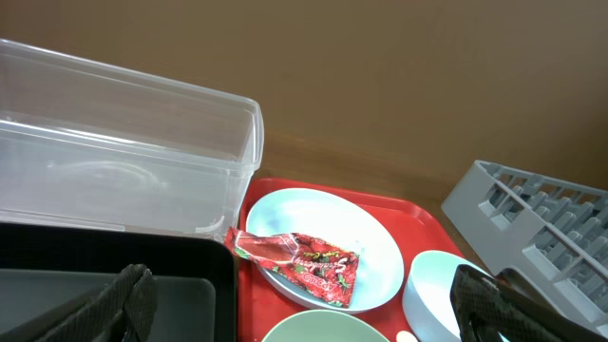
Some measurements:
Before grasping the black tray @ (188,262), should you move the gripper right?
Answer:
no
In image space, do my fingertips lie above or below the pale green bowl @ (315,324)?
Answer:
above
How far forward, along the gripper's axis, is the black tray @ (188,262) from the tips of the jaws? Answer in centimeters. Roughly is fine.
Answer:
approximately 14 cm
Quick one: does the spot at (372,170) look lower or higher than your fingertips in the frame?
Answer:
higher
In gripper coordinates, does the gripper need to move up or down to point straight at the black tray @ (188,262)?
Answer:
down
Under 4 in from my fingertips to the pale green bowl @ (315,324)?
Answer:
no
